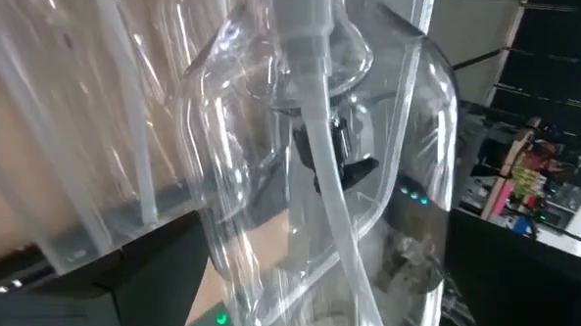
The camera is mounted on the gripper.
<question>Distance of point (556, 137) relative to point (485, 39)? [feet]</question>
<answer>4.1</answer>
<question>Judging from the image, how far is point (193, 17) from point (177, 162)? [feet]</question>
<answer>0.4</answer>
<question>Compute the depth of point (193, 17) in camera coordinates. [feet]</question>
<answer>0.7</answer>
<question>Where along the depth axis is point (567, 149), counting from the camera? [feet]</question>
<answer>10.1</answer>
